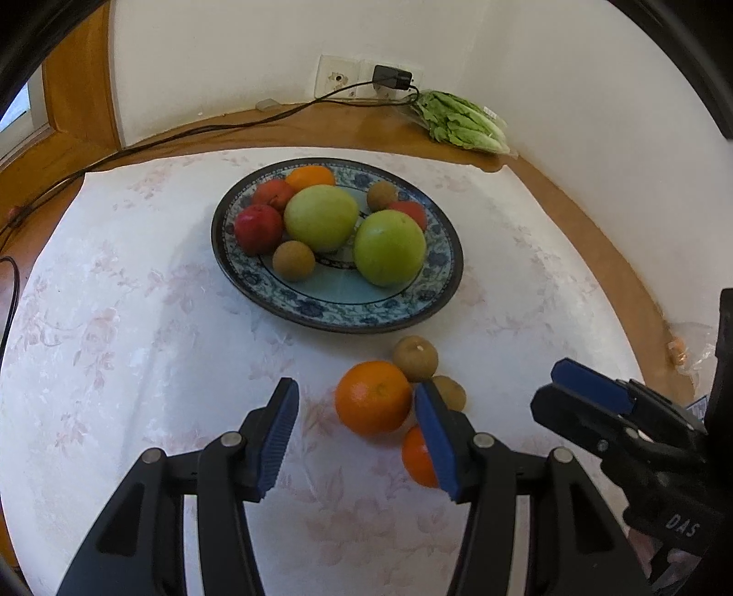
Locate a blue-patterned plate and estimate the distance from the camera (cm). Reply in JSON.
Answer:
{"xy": [337, 321], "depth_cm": 14.8}

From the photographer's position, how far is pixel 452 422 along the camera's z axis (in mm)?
86

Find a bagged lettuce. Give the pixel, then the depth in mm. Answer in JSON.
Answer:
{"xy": [463, 122], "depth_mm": 373}

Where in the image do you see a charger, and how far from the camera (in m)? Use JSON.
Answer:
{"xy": [392, 77], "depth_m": 0.367}

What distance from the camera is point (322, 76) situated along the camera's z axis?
0.36 m

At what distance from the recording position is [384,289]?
176 millimetres

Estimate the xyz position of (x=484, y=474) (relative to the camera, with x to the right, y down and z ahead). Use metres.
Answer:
(0.035, 0.044, 0.061)

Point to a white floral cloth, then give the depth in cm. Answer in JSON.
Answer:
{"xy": [115, 321], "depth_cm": 12.7}

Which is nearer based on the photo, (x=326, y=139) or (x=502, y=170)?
(x=326, y=139)

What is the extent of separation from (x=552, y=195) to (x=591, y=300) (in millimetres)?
309

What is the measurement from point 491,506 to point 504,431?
0.381ft

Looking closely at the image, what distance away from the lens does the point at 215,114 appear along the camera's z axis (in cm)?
31.3

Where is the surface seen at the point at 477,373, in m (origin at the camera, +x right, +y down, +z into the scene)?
(0.077, 0.038, 0.164)

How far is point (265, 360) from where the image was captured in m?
0.14

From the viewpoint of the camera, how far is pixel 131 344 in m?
0.12

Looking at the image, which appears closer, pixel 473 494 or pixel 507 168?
pixel 473 494

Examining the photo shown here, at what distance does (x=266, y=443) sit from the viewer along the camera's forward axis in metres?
0.08

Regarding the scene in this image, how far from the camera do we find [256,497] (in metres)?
0.06

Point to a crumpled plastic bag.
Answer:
(687, 349)

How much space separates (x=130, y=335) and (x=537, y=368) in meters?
0.28

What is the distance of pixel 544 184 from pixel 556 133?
151mm

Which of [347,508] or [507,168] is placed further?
[507,168]
